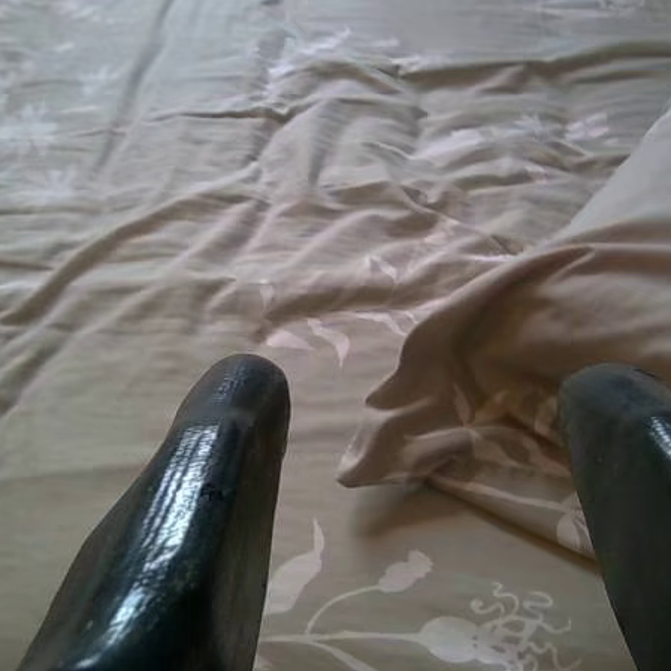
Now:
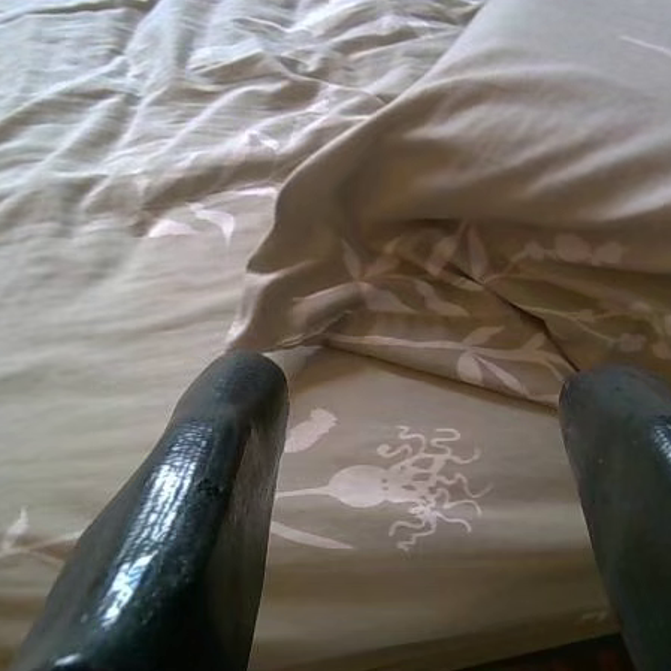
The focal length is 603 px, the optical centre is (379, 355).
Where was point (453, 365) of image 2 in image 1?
[553, 526]
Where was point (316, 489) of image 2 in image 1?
[407, 635]
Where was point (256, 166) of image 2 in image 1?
[374, 292]
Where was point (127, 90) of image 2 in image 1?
[259, 197]
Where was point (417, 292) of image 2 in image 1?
[522, 445]
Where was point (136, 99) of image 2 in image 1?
[266, 206]
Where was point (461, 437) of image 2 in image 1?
[553, 604]
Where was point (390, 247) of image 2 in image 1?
[499, 397]
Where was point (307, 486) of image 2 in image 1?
[398, 630]
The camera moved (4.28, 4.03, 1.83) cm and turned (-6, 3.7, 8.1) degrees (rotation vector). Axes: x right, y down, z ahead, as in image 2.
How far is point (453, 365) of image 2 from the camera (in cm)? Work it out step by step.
Same point in image 1: (553, 526)
Lens distortion: small
Corrected for the turn = (553, 526) rotated by (6, -3.7, -8.1) degrees = (525, 435)
Disparity in x = 525 - 453 = 72 px
Pixels from centre = 525 - 379 = 146 px
Depth = (focal length * move right - pixels from centre * move ahead) / disparity = (603 * 4.28 - 146 * 1.83) / 72 = (2580.84 - 267.18) / 72 = 2313.66 / 72 = 32.1 cm
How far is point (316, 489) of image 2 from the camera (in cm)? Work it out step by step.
Same point in image 1: (407, 635)
Lens distortion: small
Corrected for the turn = (407, 635) rotated by (6, -3.7, -8.1) degrees = (401, 557)
Disparity in x = 401 - 316 = 85 px
Pixels from centre = 401 - 379 = 22 px
Depth = (focal length * move right - pixels from centre * move ahead) / disparity = (603 * 4.28 - 22 * 1.83) / 85 = (2580.84 - 40.26) / 85 = 2540.58 / 85 = 29.9 cm
